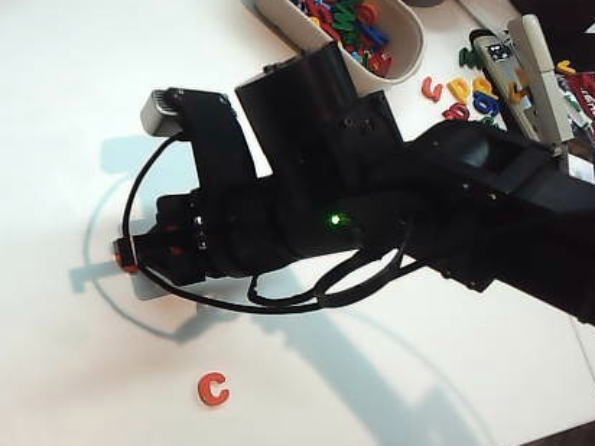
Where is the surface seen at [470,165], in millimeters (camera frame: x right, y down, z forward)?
(79, -27, 309)

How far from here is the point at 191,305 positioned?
500 mm

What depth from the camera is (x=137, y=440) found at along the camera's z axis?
0.444 m

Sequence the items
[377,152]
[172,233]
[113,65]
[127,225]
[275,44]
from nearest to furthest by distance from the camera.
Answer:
[377,152]
[172,233]
[127,225]
[113,65]
[275,44]

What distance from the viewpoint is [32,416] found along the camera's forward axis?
1.376ft

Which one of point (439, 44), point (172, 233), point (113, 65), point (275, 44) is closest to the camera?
point (172, 233)

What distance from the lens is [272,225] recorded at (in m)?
0.386

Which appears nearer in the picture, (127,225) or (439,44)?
(127,225)

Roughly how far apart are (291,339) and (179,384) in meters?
0.101

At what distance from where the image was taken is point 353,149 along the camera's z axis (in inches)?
13.18

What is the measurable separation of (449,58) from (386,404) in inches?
16.16

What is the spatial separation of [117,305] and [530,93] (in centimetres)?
52.7

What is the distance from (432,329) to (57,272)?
0.330 m

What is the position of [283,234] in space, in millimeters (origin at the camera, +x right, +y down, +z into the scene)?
(-8, 7, 380)

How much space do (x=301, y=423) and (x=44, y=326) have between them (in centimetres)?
20.5

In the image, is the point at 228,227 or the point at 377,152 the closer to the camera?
the point at 377,152

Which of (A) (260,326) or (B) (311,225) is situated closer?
(B) (311,225)

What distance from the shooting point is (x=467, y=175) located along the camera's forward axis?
0.981 feet

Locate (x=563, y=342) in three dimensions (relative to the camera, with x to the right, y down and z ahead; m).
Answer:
(0.261, 0.118, 0.667)

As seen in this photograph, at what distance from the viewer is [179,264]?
41.5cm

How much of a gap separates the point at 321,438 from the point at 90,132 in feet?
0.990

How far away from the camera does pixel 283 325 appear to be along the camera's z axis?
531 millimetres

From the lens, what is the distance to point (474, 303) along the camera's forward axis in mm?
633
